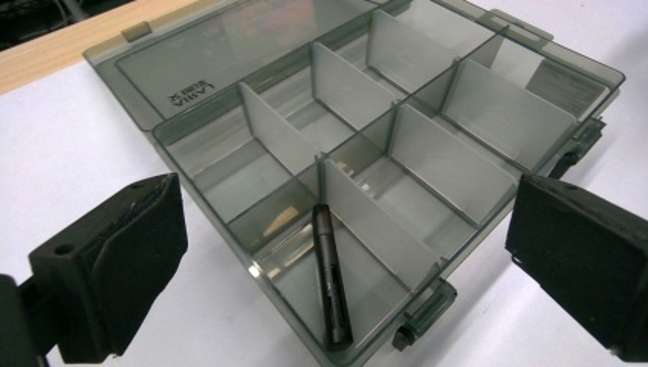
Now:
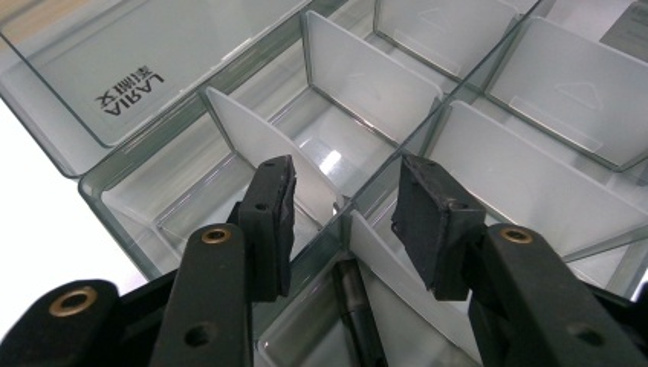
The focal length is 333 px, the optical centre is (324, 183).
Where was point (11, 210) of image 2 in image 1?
[88, 161]
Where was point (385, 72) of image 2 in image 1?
[362, 86]
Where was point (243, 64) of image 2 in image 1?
[268, 72]
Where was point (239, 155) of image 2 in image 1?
[256, 139]
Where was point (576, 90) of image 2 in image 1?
[497, 112]
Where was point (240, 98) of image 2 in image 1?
[262, 102]
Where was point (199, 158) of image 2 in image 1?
[227, 138]
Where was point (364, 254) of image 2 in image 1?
[335, 200]
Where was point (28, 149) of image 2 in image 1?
[103, 122]
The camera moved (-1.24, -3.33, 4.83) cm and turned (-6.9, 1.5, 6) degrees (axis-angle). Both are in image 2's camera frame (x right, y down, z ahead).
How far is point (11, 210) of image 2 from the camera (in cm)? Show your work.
Match in image 1: (88, 161)
Lens distortion: small
Without the rotation = (88, 161) rotated by (6.9, -1.5, -6) degrees = (69, 146)
Disparity in y = 146 - 210 = -64 px
Pixels from centre = 146 - 183 = -37 px
Depth = (focal length * move down - pixels from centre * move ahead) / disparity = (333 * (-3.33) - (-37) * 4.83) / (-64) = (-1108.89 - (-178.71)) / (-64) = -930.18 / (-64) = 14.5 cm
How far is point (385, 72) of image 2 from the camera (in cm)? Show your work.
Match in image 1: (362, 86)
Lens distortion: small
Without the rotation = (362, 86) rotated by (6.9, -1.5, -6) degrees = (342, 38)
Disparity in x = 342 - 385 = -43 px
Pixels from centre = 342 - 324 = 18 px
Depth = (focal length * move right - pixels from centre * move ahead) / disparity = (333 * (-1.24) - 18 * 4.83) / (-43) = (-412.92 - 86.94) / (-43) = -499.86 / (-43) = 11.6 cm
